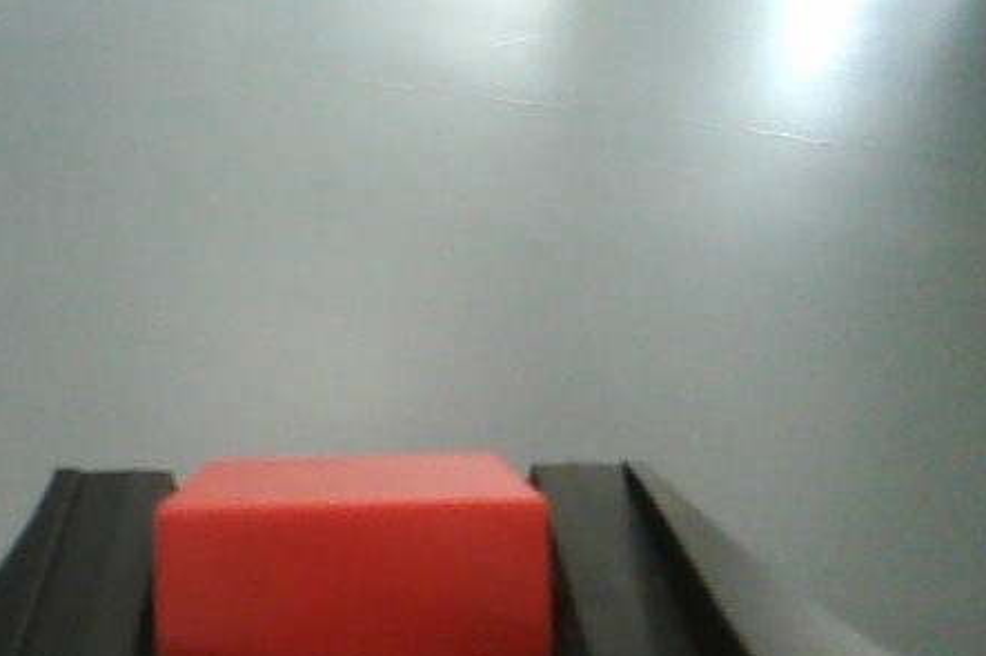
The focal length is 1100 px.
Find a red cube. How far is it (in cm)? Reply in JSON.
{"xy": [355, 601], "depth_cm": 9.5}
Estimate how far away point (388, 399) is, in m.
1.422
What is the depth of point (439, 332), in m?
1.517
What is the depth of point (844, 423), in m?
1.401
